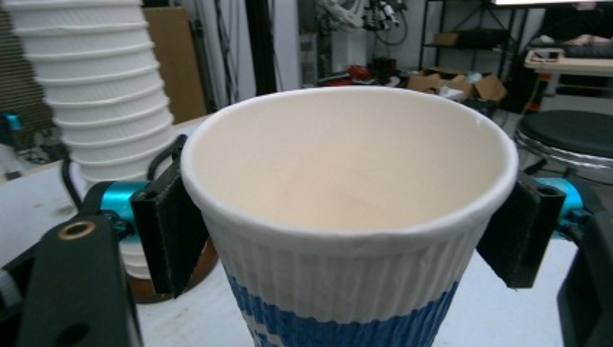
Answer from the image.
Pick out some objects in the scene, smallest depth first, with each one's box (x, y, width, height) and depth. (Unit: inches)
stack of paper cups: [3, 0, 173, 278]; 7.9 in
brown round cup holder: [127, 240, 91, 64]; 10.7 in
black round stool: [515, 110, 98, 61]; 31.3 in
wooden desk: [525, 48, 88, 62]; 41.6 in
cardboard box: [143, 7, 64, 117]; 68.5 in
cardboard box: [406, 68, 101, 35]; 91.2 in
cardboard box: [432, 32, 26, 14]; 108.7 in

